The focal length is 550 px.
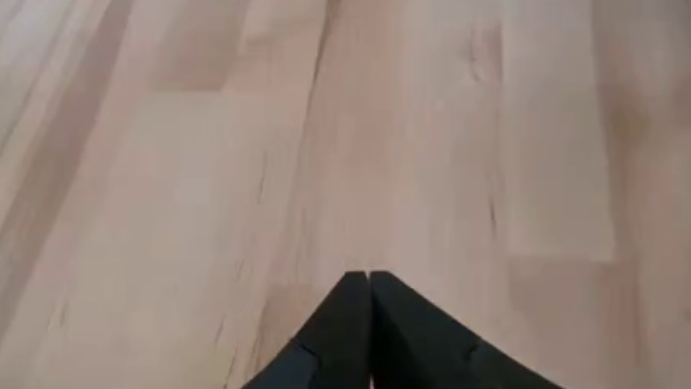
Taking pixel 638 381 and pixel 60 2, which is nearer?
pixel 638 381

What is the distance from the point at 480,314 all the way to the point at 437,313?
0.132 m

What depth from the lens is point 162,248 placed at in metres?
0.238

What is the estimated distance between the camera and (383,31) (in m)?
0.293

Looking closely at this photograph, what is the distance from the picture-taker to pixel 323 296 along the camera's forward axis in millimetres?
218

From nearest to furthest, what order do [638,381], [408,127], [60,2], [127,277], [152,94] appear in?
[638,381] → [127,277] → [408,127] → [152,94] → [60,2]

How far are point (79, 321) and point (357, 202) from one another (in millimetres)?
127

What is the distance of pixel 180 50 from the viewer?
304 millimetres

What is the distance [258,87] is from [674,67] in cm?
19.7

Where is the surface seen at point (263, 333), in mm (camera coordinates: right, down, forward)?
(-32, 54, 212)

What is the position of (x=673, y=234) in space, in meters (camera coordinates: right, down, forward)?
(0.125, 0.015, 0.216)

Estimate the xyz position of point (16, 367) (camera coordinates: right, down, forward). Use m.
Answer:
(-0.134, 0.070, 0.215)

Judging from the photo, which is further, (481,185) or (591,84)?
(591,84)

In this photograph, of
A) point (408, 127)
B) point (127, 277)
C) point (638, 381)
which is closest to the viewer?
point (638, 381)

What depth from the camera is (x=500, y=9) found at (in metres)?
0.292

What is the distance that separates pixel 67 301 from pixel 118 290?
0.076 feet

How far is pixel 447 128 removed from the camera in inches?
10.02

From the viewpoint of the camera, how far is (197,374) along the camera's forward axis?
0.206m

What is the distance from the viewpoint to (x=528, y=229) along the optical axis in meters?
0.223

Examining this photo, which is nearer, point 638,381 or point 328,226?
point 638,381

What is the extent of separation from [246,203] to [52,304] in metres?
0.093

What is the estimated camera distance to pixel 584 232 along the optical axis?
0.722ft

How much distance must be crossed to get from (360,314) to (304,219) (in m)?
0.155
